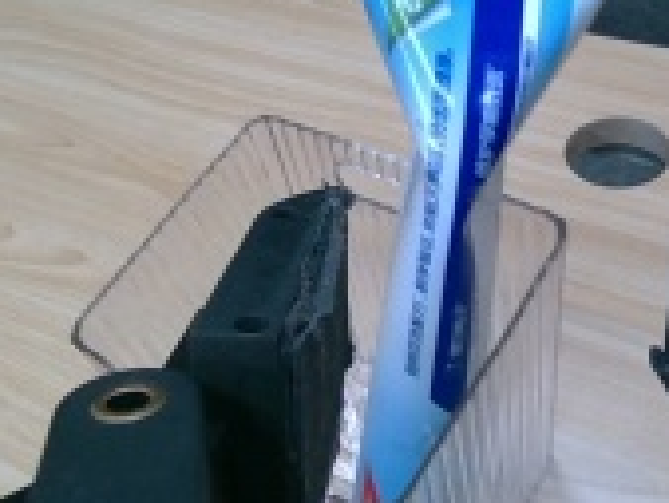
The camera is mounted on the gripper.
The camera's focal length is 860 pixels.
Of point <255, 354> and point <128, 124>, the shallower in depth is point <255, 354>.
A string stretched from point <587, 53> to point <255, 354> would measure 0.410 meters.
The distance between the lens and point <651, 29> is 1.436 meters.
The z-distance from the camera to point <239, 429> is 0.076 meters.
From the viewpoint of this photo, point <587, 53> is 0.442 meters away.
